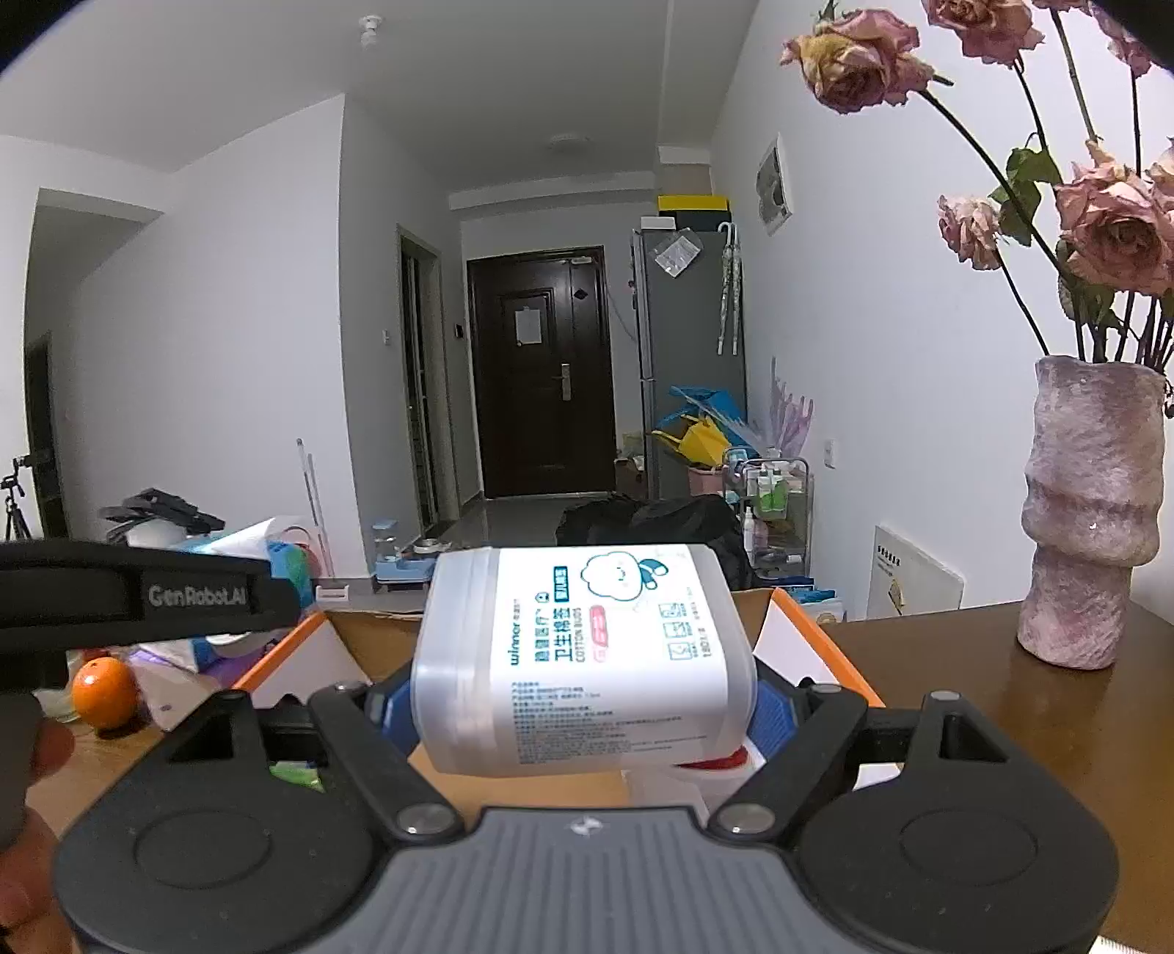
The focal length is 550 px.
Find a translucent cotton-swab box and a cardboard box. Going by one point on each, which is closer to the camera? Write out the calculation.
Translucent cotton-swab box: pixel (587, 652), depth ≈ 11.5 cm
Cardboard box: pixel (352, 646), depth ≈ 36.5 cm
Comparison: 11.5 < 36.5
Answer: translucent cotton-swab box
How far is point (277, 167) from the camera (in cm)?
205.1
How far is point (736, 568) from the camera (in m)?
1.319
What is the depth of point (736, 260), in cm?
249.8
